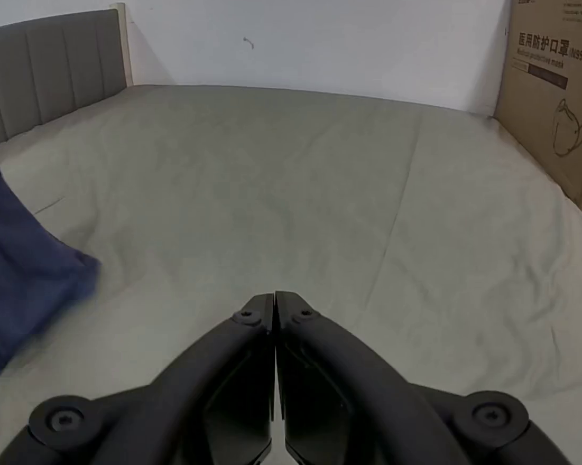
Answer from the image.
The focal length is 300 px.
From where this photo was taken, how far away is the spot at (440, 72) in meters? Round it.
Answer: 0.83
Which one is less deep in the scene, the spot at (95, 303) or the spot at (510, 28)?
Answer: spot at (95, 303)
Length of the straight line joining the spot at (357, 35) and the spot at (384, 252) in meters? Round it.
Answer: 0.82
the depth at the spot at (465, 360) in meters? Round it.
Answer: 0.24
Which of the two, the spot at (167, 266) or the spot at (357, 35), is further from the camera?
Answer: spot at (357, 35)
